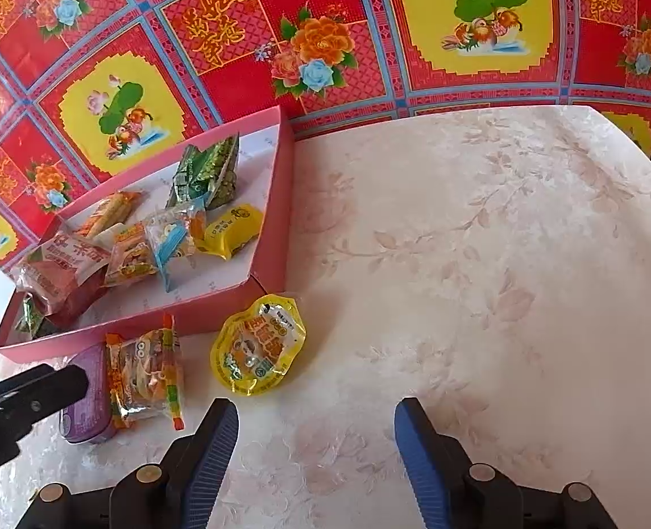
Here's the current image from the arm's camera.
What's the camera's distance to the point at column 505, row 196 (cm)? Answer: 17.4 centimetres.
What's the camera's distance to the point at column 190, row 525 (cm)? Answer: 5.8 centimetres.
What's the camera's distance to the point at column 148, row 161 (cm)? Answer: 28.0 centimetres.
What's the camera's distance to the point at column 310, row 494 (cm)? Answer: 10.9 centimetres.
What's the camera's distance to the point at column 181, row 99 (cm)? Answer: 24.2 centimetres.
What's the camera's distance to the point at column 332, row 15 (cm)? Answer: 19.8 centimetres.
